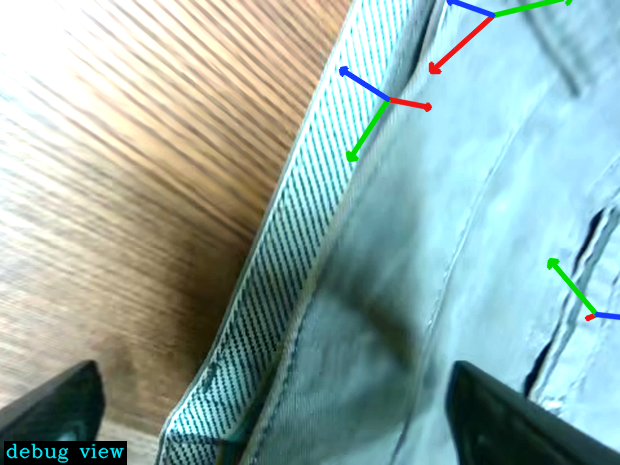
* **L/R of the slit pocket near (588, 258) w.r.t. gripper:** Right
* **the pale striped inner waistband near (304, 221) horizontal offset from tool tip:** Right by 0.8 centimeters
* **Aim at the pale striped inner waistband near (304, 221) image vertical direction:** Up
